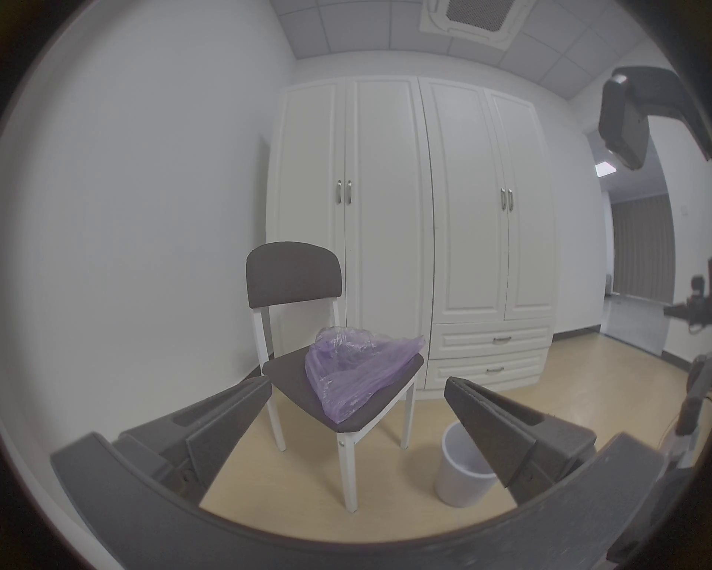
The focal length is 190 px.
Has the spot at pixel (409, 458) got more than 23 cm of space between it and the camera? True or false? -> true
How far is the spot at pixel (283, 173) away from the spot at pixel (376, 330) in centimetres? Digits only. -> 88.6
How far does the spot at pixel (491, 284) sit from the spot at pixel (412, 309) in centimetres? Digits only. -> 40.8
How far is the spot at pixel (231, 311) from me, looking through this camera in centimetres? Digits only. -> 91.8
